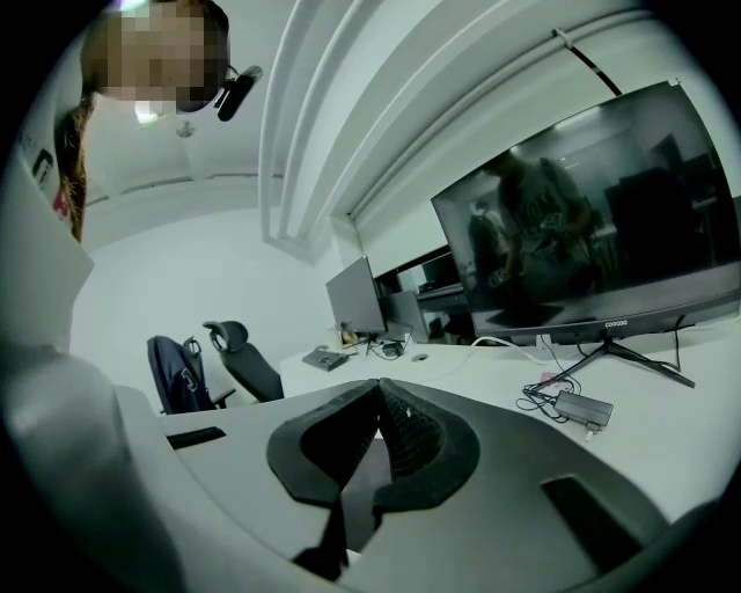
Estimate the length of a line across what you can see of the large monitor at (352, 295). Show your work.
Actual size ≈ 36.0 cm
Edges: (346, 269), (363, 333)
Size in pixels = sqrt((363 - 346)^2 + (333 - 269)^2) = 66 px
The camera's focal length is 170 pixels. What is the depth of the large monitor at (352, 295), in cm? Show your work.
Distance = focal length * actual size / size in pixels = 170 * 36.0 / 66 = 92.7 cm
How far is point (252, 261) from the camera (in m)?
1.66
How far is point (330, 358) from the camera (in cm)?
87.0
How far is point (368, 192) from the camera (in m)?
1.15
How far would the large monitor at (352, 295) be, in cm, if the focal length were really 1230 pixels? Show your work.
Distance = focal length * actual size / size in pixels = 1230 * 36.0 / 66 = 670.9 cm
